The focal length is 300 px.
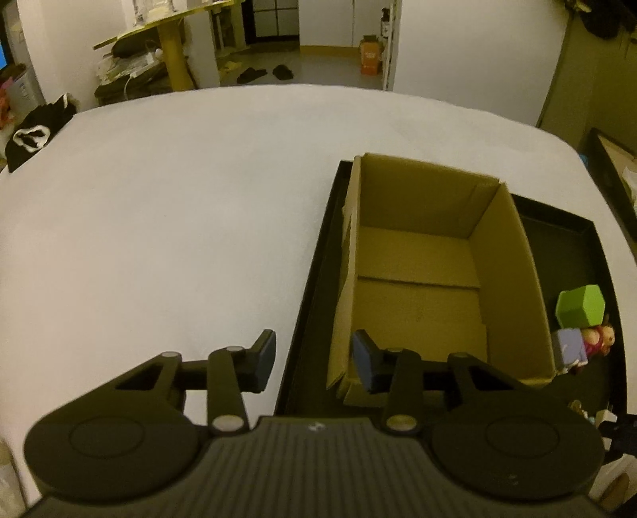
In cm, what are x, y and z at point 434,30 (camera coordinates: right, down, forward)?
(57.8, -114.6, 100.2)

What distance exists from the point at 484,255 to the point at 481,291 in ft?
0.119

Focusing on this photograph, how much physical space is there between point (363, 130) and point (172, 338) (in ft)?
1.428

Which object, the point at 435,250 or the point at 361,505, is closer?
the point at 361,505

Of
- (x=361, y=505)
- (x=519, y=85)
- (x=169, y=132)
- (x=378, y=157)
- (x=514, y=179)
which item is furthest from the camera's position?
(x=519, y=85)

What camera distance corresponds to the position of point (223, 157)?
433mm

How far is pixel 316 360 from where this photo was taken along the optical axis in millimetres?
249

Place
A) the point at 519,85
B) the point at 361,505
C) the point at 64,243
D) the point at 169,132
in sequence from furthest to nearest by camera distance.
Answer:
the point at 519,85 → the point at 169,132 → the point at 64,243 → the point at 361,505

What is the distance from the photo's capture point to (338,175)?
343 millimetres

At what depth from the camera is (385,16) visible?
1239mm

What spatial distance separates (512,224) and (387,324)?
0.146m

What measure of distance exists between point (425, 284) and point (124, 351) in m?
0.314

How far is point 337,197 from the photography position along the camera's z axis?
0.347 metres

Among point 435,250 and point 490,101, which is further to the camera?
point 490,101

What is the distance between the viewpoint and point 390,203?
284mm

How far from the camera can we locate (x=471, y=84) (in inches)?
46.82

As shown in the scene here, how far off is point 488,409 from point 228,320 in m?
0.252

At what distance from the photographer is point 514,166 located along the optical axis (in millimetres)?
427

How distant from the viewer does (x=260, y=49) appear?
2292 millimetres

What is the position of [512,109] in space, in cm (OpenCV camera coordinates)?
(111.2, -88.7, 121.9)

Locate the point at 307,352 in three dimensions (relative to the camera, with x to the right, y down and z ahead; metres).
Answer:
(-0.006, 0.074, 0.253)

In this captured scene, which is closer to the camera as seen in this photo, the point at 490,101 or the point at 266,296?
the point at 266,296

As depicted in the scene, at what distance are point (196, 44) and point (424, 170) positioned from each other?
5.578ft
